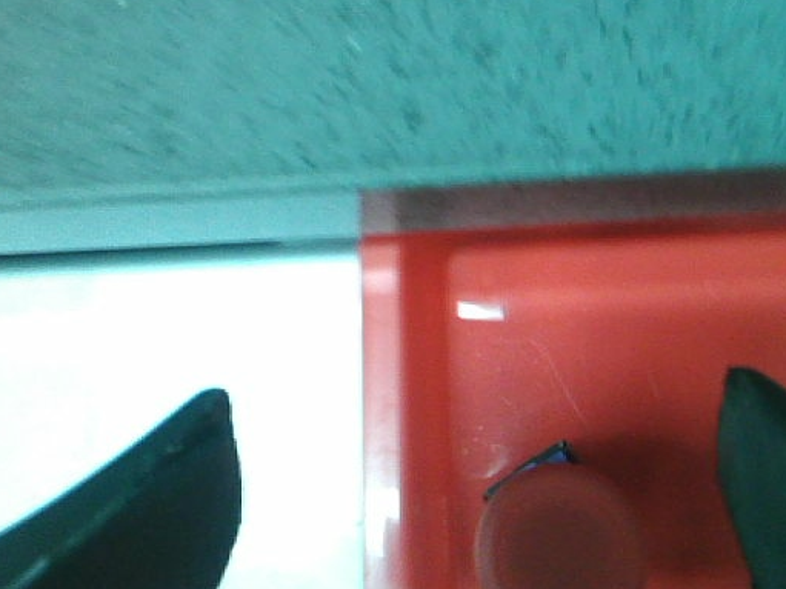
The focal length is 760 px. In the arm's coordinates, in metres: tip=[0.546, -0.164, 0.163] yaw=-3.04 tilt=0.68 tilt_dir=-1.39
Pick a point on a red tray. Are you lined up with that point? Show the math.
Red tray: at (609, 332)
Where the gripper would land, going straight down: (514, 461)
Offset right in the image ≈ 0.032 m
Offset up in the image ≈ 0.040 m
Image right, in the arm's axes = (cos(yaw), sin(yaw)) = (cos(-3.04), sin(-3.04)) = (-0.995, -0.101)
Image up, in the arm's axes = (-sin(yaw), cos(yaw)) = (0.101, -0.995)
Move = offset right × image right + offset up × image up = 0.032 × (-0.995, -0.101) + 0.040 × (0.101, -0.995) = (-0.028, -0.043) m
Goal = tip + move = (0.546, -0.164) + (-0.028, -0.043) = (0.518, -0.207) m
Length of the move = √((-0.028)² + (-0.043)²) = 0.051 m
Lined up (within 0.02 m)? 0.051 ≥ 0.02, so no
